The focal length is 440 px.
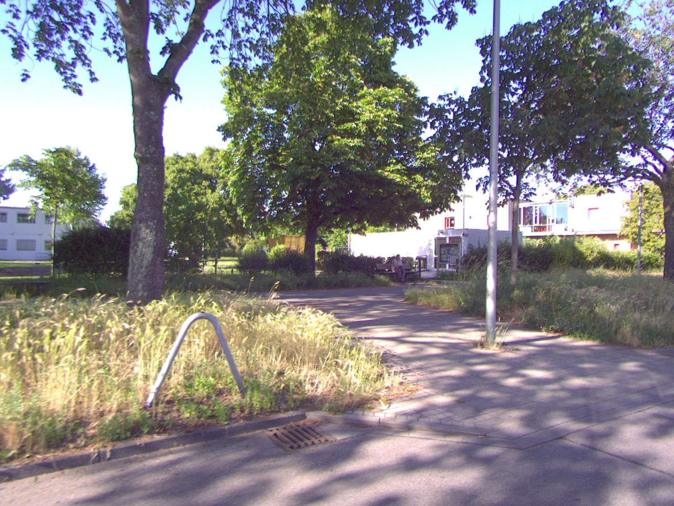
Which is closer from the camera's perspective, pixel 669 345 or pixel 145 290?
pixel 145 290

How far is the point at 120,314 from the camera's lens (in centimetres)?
574

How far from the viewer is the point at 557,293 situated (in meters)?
9.98

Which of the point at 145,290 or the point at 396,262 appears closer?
the point at 145,290

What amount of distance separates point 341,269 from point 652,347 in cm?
1257

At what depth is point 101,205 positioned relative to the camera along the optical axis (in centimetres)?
5482

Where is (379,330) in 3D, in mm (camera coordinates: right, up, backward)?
(723, -1302, -7850)

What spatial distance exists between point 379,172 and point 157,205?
11.8 m

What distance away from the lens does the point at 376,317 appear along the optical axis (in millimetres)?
9013

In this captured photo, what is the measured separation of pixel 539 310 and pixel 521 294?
650 mm

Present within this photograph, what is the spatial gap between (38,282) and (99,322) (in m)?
8.22

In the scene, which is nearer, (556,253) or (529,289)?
(529,289)

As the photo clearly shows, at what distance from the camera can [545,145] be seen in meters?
8.67

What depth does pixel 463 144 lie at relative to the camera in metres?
8.81

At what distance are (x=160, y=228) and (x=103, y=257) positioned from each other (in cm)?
888

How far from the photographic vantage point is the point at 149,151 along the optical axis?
6.09 metres

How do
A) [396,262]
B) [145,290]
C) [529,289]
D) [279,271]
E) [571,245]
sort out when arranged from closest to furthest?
1. [145,290]
2. [529,289]
3. [279,271]
4. [396,262]
5. [571,245]

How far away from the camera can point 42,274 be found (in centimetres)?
1219

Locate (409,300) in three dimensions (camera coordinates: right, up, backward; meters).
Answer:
(1.93, -1.22, -12.10)

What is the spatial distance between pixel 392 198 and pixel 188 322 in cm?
1446

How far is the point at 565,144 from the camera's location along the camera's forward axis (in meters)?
10.9

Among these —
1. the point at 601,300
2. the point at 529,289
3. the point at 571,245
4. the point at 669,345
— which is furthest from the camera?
the point at 571,245

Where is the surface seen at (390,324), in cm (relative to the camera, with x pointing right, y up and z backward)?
(99, -128, -834)
